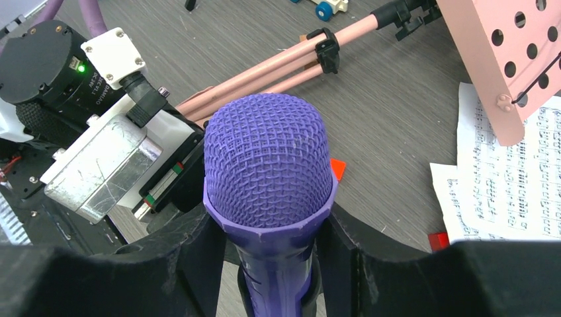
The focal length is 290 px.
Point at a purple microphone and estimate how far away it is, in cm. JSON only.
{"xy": [269, 178], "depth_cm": 9.3}
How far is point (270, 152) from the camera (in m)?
0.093
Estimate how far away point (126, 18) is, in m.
0.519
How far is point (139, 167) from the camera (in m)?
0.118
